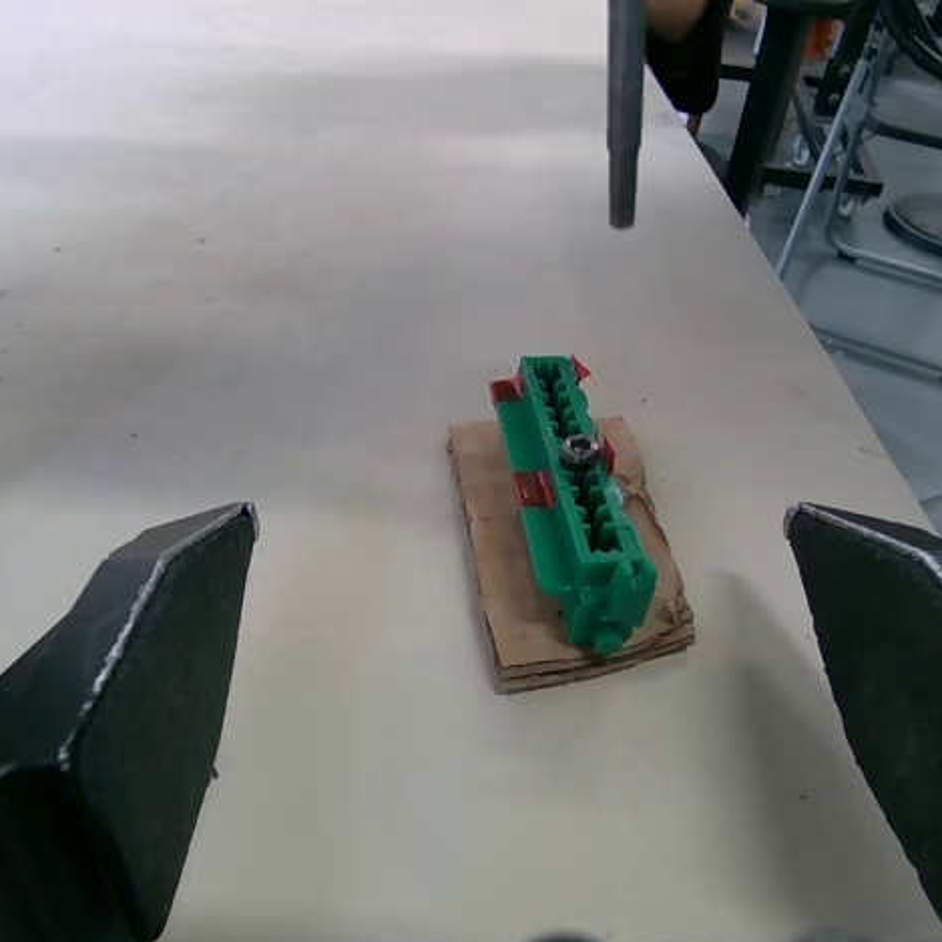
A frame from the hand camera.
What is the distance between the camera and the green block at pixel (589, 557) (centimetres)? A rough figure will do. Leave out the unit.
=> 10
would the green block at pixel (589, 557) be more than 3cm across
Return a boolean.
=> false
